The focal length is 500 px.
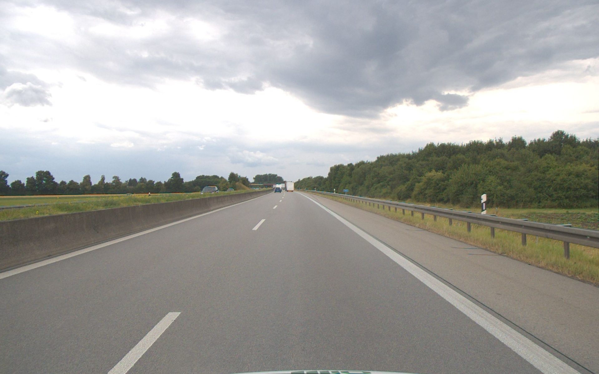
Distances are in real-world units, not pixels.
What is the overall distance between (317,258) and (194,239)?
533 cm

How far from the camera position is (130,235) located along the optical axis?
1600cm

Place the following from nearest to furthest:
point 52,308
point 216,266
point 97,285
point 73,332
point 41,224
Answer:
1. point 73,332
2. point 52,308
3. point 97,285
4. point 216,266
5. point 41,224

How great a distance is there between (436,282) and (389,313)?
2.30 meters

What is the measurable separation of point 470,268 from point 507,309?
335 centimetres

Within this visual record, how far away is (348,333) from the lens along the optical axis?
5391 mm

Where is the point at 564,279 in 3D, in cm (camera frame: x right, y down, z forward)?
(442, 154, 856)

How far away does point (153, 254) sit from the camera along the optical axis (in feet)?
38.0

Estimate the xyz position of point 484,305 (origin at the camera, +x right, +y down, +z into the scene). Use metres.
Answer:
(2.37, 1.54, 6.66)

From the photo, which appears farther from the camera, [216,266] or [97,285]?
[216,266]

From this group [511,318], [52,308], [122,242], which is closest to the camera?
[511,318]

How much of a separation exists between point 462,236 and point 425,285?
7735 mm

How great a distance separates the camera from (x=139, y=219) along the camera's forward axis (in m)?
18.1

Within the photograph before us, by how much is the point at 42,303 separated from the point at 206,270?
312cm

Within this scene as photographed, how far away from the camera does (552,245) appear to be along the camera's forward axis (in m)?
12.5

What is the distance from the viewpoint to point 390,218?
82.3ft

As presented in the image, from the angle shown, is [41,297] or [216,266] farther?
[216,266]

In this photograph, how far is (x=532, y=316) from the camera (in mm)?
6003

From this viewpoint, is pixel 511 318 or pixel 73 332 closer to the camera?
pixel 73 332

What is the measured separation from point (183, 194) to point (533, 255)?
24.2 metres

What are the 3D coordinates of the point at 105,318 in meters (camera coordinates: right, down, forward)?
(-2.36, 1.52, 5.96)

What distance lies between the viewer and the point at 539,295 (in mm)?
7257

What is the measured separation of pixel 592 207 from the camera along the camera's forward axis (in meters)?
63.6
